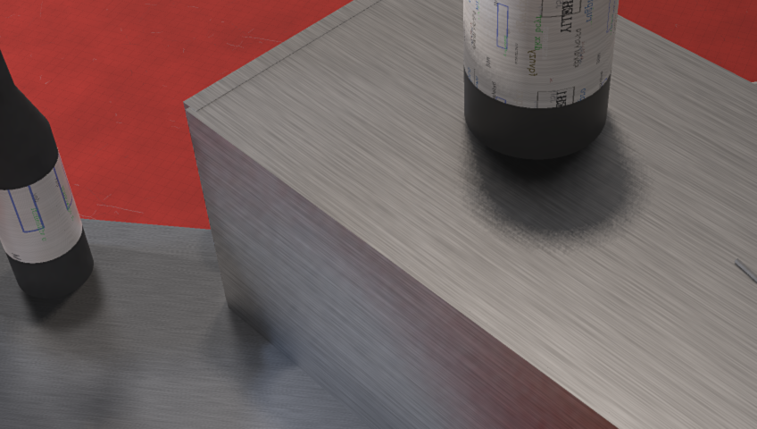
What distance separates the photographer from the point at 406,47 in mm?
814

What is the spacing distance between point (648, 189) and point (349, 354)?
8.70 inches

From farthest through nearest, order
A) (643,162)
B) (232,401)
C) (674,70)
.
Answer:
1. (232,401)
2. (674,70)
3. (643,162)

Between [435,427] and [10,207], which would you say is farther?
[10,207]

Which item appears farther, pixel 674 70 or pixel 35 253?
pixel 35 253

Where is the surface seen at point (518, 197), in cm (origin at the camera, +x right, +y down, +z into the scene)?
(8.1, -1.0, 70.9)

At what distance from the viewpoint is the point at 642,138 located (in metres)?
0.739

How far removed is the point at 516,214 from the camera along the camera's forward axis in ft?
2.295

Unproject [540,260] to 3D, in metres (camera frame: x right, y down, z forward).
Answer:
(0.089, 0.025, 0.673)

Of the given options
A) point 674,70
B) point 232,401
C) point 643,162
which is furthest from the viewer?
point 232,401

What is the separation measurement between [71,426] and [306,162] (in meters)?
0.269

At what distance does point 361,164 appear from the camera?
736 millimetres

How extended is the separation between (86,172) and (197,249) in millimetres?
142

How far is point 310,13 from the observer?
1.177 meters

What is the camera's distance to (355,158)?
2.427ft

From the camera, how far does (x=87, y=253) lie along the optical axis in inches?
36.97

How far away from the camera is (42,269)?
0.912m

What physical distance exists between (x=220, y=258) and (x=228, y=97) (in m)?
0.140

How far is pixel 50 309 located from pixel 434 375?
1.154 feet

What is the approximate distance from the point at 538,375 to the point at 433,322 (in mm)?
79

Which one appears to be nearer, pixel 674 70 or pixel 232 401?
pixel 674 70

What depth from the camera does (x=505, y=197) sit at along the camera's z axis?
709 mm

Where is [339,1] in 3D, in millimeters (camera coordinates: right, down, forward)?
(-38, -207, 1189)
